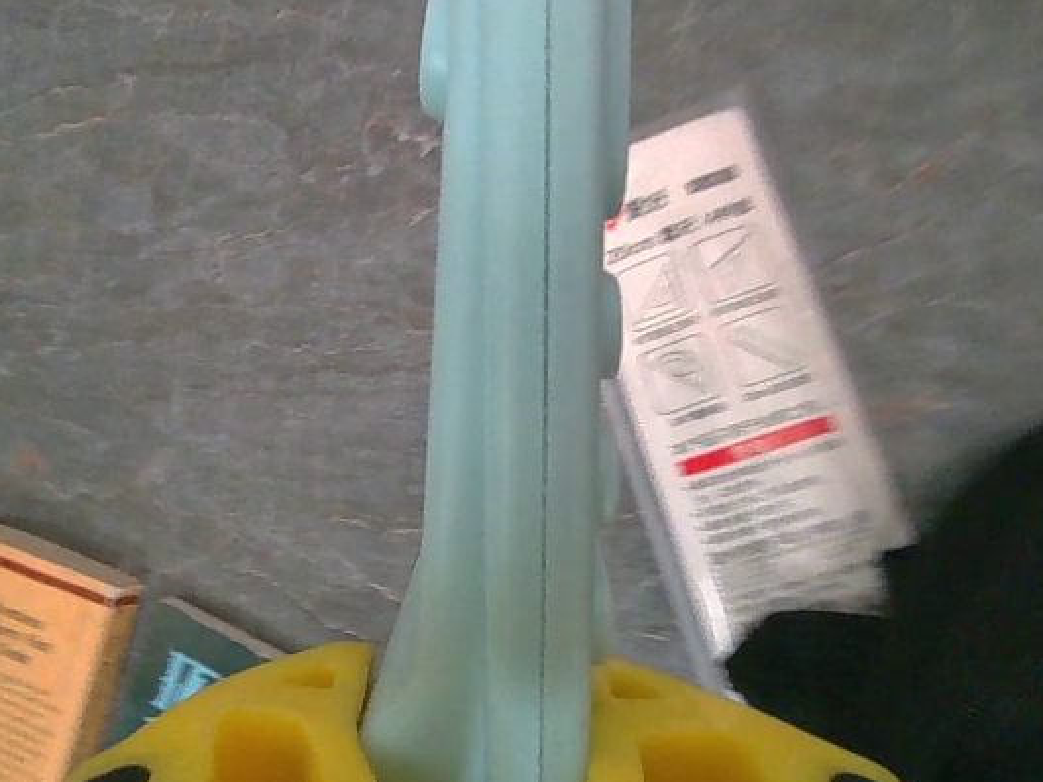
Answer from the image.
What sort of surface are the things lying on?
They are on a grey surface with a stone-like pattern.

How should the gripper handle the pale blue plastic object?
Hold it firmly but gently so it doesn't slip or crack.

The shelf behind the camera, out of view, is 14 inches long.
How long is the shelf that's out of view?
14 inches long

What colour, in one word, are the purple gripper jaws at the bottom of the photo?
Yellow

What's the actual width across the thing located at <747, 423>? Give it in centimeters. Leave out the unit.
7.6

